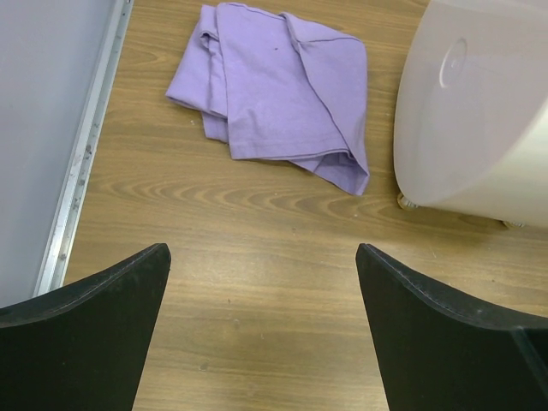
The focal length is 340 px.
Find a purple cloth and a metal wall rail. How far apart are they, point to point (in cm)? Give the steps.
Purple cloth: at (274, 94), depth ≈ 35.8 cm
Metal wall rail: at (81, 163), depth ≈ 37.0 cm
Gap across the image ≈ 22.6 cm
Depth gap = 37.0 - 35.8 = 1.2 cm
Straight-line distance = sqrt(gap across the image^2 + depth gap^2) = sqrt(22.6^2 + 1.2^2) = 22.6 cm
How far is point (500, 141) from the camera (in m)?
0.197
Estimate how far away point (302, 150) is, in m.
0.351
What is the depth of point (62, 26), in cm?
35.9
